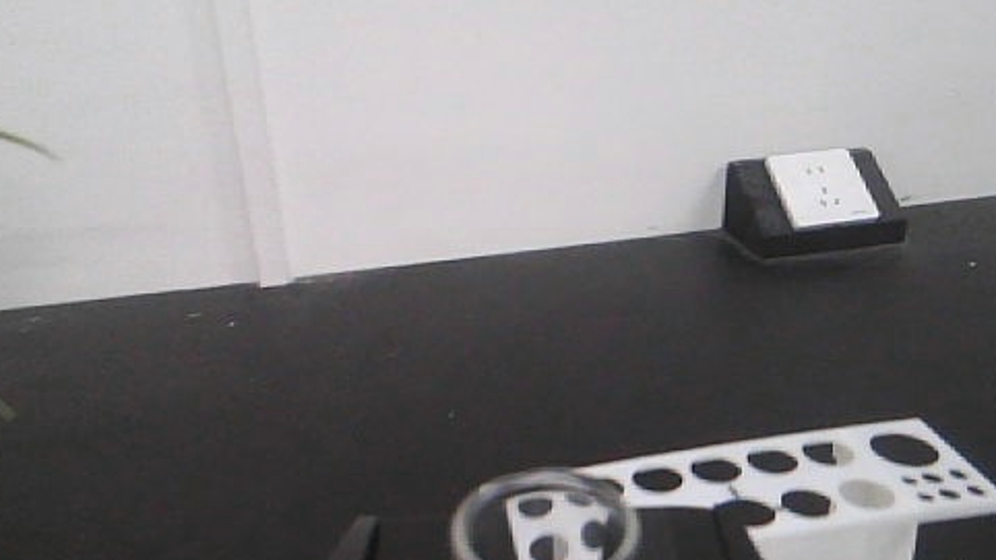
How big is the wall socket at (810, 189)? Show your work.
True span ~ 8.7 cm
Endpoints: (777, 193), (864, 183)
Span in the image = sqrt((864 - 777)**2 + (193 - 183)**2) = 88 px
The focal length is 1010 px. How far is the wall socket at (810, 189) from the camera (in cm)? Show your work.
Distance from the camera = focal length * true span / span in the image = 1010 * 8.7 / 88 = 99.9 cm
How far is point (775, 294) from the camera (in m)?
0.87
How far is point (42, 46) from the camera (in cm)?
78.4
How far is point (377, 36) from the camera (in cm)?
84.8
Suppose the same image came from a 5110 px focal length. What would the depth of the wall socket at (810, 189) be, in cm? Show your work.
Distance from the camera = focal length * true span / span in the image = 5110 * 8.7 / 88 = 505.2 cm
